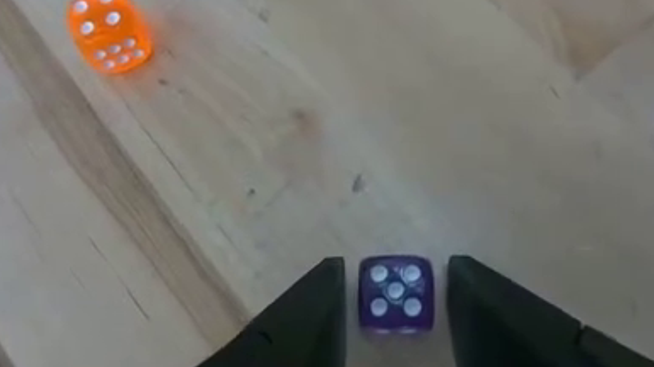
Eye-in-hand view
Q: Please find the distance between the small orange die near (109, 29) and the gripper's fingertips. Roughly is fine.
A: ~83 millimeters
Q: how much the gripper must go left-right, up-down and front-back for touching the tiny purple die near (396, 293)? Roughly is fine.
A: 1 millimeter to the left; 1 millimeter down; 4 millimeters back
